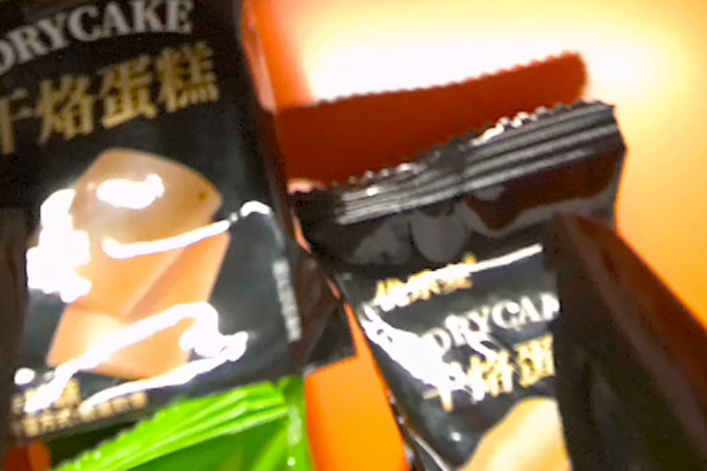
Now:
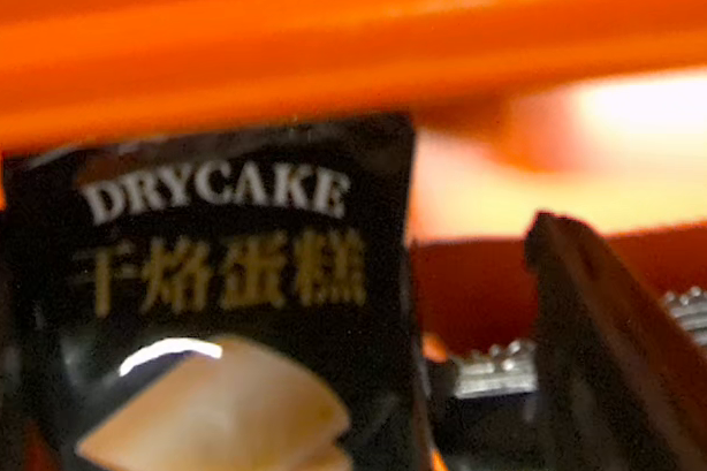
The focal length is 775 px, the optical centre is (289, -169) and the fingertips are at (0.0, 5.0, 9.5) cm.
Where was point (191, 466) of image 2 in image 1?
[100, 266]
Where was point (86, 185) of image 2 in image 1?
out of view
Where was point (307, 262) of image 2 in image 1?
[168, 75]
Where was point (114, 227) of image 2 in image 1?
[8, 77]
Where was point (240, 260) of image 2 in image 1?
[114, 84]
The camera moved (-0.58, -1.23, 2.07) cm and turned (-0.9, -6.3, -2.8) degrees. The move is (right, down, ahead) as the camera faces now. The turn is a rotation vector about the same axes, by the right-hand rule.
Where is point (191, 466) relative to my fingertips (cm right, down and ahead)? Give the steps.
Same point in image 1: (100, 266)
Lens distortion: small
With the camera's turn undone = (100, 266) rotated by (0.9, 6.3, 2.8) degrees = (170, 234)
Disparity in y = 234 - 466 = -232 px
Pixels from centre = 234 - (-169) = 403 px
Depth = (focal length × move down - pixels from centre × move ahead) / disparity = (775 × (-1.23) - 403 × 2.07) / (-232) = (-953.25 - 834.21) / (-232) = -1787.46 / (-232) = 7.7 cm
Right of the camera ≈ -1.0 cm
Down from the camera ≈ 5.9 cm
From the fingertips = (right, down, depth) - fingertips = (-1.0, 5.9, 7.7) - (0.0, 5.0, 9.5) = (-1.0, 0.9, -1.8) cm
Would the fingertips close on that exact spot? yes
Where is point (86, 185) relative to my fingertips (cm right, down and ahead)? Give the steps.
Same point in image 1: out of view, so can't triangulate
Estimated depth ≈ 7.6 cm
Right of the camera ≈ -2.0 cm
Down from the camera ≈ 3.2 cm
From the fingertips = (right, down, depth) - fingertips = (-2.0, 3.2, 7.6) - (0.0, 5.0, 9.5) = (-2.0, -1.8, -1.9) cm
Would the fingertips close on that exact spot? no
